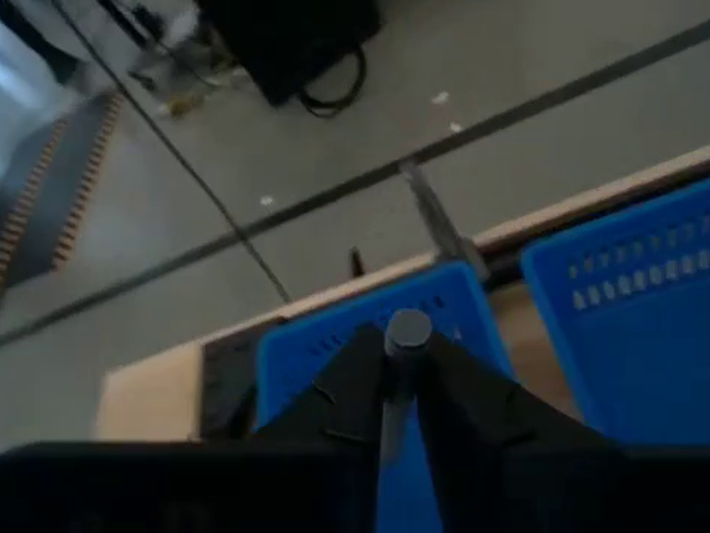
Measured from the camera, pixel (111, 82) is 10 ft away.
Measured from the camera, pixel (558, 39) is 5 ft away.
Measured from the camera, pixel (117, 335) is 6 ft away.
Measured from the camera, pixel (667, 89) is 4 ft away.
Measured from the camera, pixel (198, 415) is 1 ft away.
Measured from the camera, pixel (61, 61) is 11 ft away.
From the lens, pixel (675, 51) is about 4 ft away.
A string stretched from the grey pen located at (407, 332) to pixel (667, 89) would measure 5 ft.
